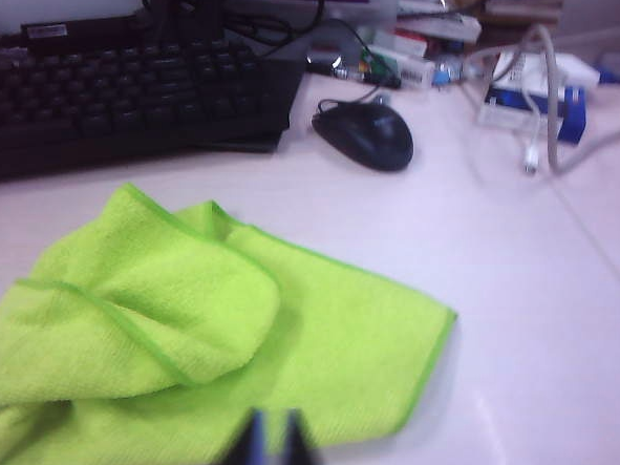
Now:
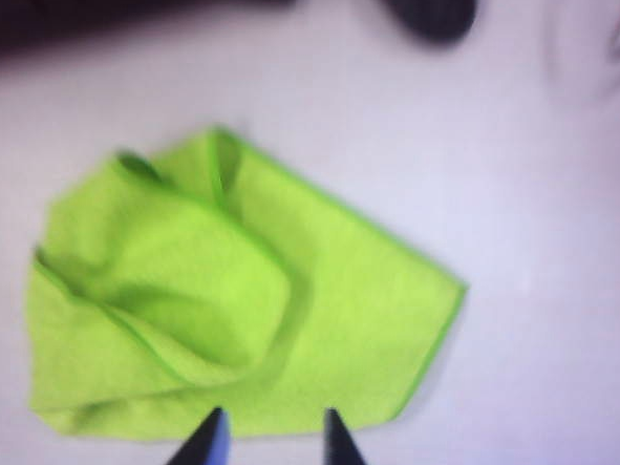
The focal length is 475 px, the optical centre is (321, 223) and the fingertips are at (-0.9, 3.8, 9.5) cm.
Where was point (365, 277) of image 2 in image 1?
[354, 305]
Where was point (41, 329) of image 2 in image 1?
[7, 323]
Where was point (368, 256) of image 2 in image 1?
[355, 289]
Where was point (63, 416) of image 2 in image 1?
[1, 421]
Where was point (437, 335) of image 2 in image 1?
[436, 342]
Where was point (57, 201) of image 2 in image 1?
[53, 244]
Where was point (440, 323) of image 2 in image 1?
[435, 333]
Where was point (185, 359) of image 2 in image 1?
[173, 341]
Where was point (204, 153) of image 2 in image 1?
[200, 212]
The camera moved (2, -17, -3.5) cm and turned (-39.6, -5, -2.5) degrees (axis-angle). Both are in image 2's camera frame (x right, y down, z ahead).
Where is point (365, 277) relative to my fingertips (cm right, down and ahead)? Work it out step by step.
Match in image 1: (354, 305)
Lens distortion: small
Without the rotation = (354, 305) rotated by (39.6, 5, 2.5) degrees = (409, -47)
Parallax in y = -47 - 277 = -324 px
Pixels from centre = -47 - 223 = -270 px
Depth = (focal length * move down - pixels from centre * move ahead) / parallax = (475 * (-17) - (-270) * (-3.5)) / (-324) = (-8075 - 945) / (-324) = -9020 / (-324) = 27.8 cm
Right of the camera = (x - centre x) * depth / focal length = (365 - 321) * 27.8 / 475 = 2.6 cm
Down from the camera = (y - centre y) * depth / focal length = (277 - 223) * 27.8 / 475 = 3.2 cm
From the fingertips = (right, down, depth) - fingertips = (2.6, 3.2, 27.8) - (-0.9, 3.8, 9.5) = (3.5, -0.6, 18.3) cm
Between the fingers? no
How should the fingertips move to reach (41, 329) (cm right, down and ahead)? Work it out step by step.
Match in image 1: (7, 323)
Lens distortion: small
Without the rotation = (7, 323) rotated by (39.6, 5, 2.5) degrees = (37, -37)
Parallax in y = -37 - 329 = -366 px
Pixels from centre = -37 - 223 = -260 px
Depth = (focal length * move down - pixels from centre * move ahead) / parallax = (475 * (-17) - (-260) * (-3.5)) / (-366) = (-8075 - 910) / (-366) = -8985 / (-366) = 24.5 cm
Right of the camera = (x - centre x) * depth / focal length = (41 - 321) * 24.5 / 475 = -14.4 cm
Down from the camera = (y - centre y) * depth / focal length = (329 - 223) * 24.5 / 475 = 5.5 cm
From the fingertips = (right, down, depth) - fingertips = (-14.4, 5.5, 24.5) - (-0.9, 3.8, 9.5) = (-13.5, 1.7, 15.0) cm
Between the fingers? no
